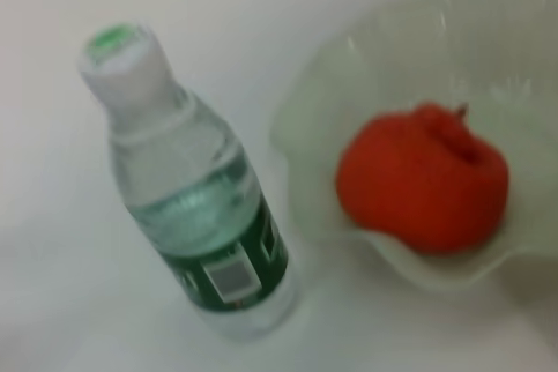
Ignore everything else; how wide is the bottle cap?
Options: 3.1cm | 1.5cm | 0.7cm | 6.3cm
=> 3.1cm
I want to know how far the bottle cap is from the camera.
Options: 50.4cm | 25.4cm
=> 25.4cm
